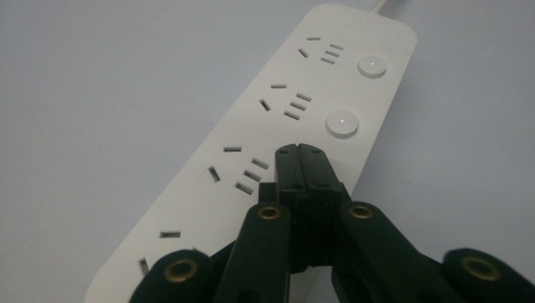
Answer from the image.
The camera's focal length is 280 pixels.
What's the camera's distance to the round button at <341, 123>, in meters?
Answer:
0.123 m
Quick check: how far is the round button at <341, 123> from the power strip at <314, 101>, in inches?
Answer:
0.7 in
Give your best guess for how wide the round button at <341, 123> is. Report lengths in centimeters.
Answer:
1.4 cm
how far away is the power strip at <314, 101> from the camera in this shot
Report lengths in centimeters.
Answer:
13.3 cm
